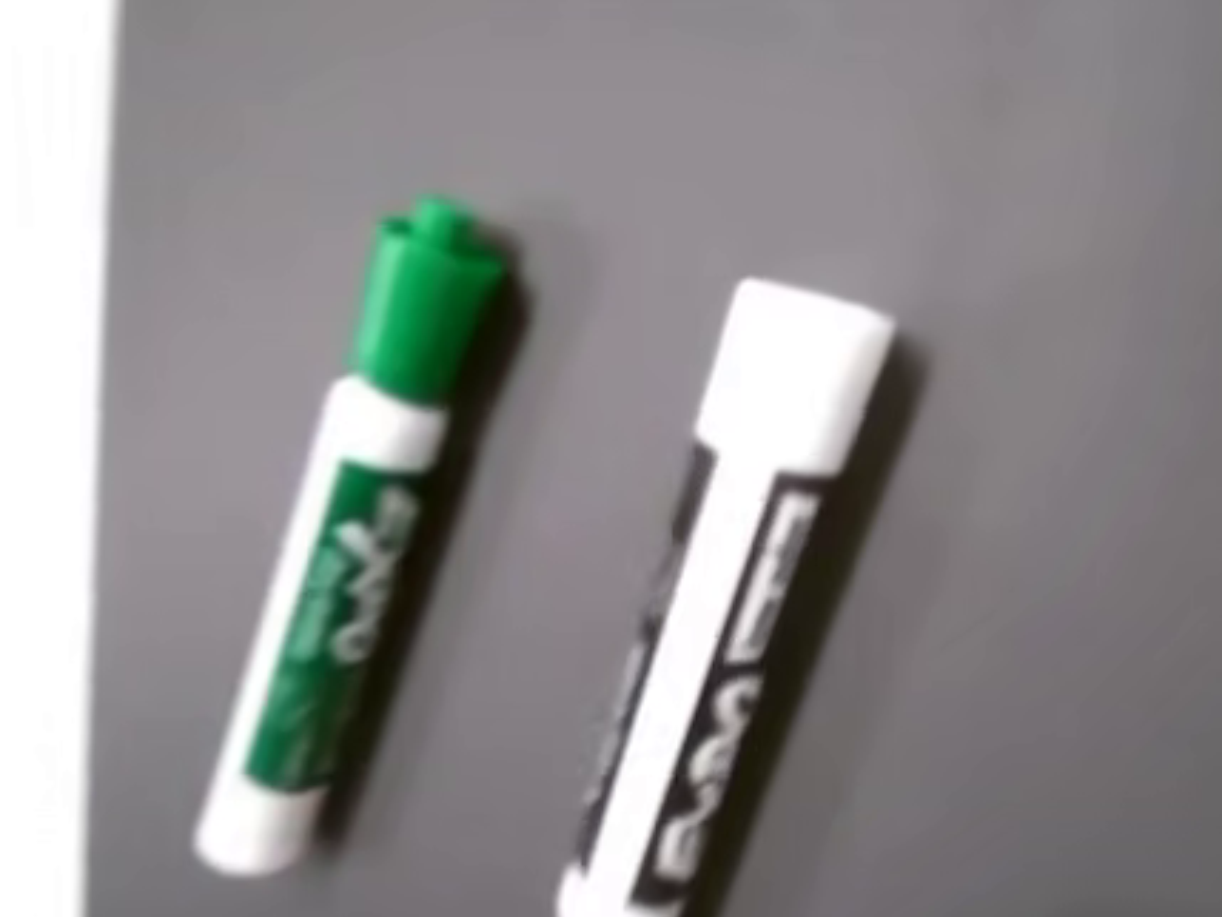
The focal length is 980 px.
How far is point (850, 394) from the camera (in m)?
0.11
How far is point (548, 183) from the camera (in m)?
0.15
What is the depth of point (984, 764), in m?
0.12
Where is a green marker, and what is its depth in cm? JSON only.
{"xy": [434, 274], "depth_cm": 14.3}
